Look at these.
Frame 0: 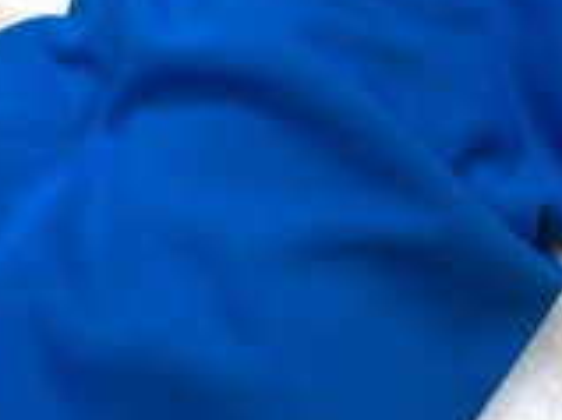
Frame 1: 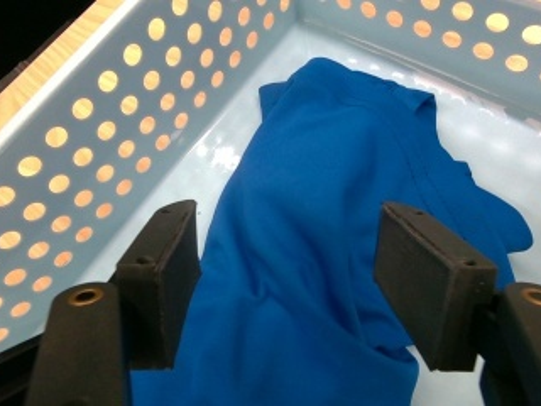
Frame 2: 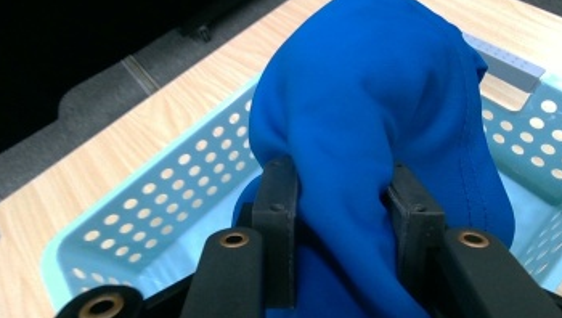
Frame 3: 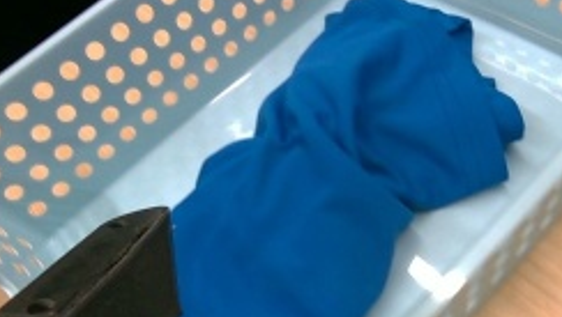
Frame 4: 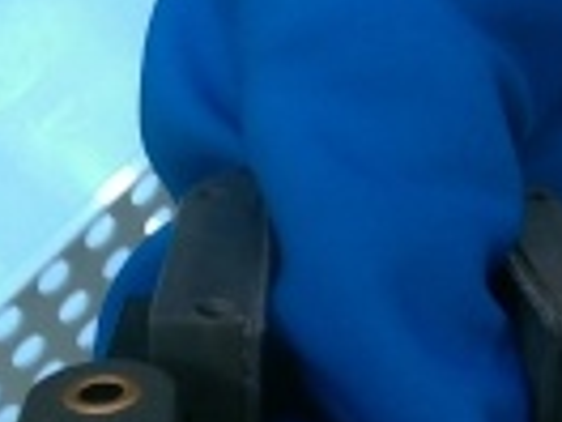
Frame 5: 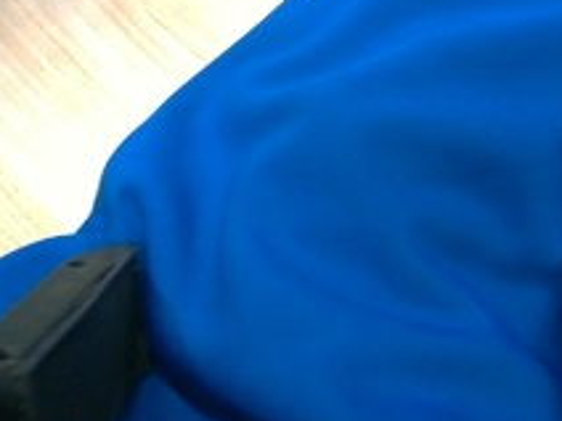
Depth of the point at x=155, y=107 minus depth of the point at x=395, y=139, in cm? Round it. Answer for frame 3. By about 6 centimeters.
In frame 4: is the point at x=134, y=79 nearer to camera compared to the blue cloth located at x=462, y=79 no
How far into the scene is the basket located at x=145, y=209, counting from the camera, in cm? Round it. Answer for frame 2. Its depth is about 25 centimeters.
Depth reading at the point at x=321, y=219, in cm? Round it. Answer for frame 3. The depth is 20 centimeters.
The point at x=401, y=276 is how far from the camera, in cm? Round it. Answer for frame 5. About 8 centimeters.
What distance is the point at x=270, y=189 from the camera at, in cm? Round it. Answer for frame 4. Maybe 8 centimeters.
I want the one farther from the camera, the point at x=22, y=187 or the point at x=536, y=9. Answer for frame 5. Farther: the point at x=22, y=187
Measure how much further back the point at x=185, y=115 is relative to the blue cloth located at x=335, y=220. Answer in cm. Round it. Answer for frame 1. Depth difference is 6 centimeters.
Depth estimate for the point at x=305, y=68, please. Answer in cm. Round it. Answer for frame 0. 13 centimeters.
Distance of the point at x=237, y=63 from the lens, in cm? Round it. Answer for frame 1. Maybe 20 centimeters.
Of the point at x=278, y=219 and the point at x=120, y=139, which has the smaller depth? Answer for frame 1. Looks like the point at x=278, y=219.
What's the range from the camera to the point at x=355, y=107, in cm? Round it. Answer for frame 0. Estimated at 12 centimeters.
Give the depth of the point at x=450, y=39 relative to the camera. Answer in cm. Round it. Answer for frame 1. Roughly 18 centimeters.
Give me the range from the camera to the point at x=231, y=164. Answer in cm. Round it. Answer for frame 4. I'd say 10 centimeters.
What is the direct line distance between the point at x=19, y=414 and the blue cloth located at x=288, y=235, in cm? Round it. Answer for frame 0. Roughly 5 centimeters.
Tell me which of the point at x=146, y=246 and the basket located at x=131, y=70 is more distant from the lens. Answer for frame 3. I think the basket located at x=131, y=70.
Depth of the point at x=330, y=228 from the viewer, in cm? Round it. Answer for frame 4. The camera is 8 centimeters from the point at x=330, y=228.
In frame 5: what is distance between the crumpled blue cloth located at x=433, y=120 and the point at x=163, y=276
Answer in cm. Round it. That's roughly 4 centimeters.
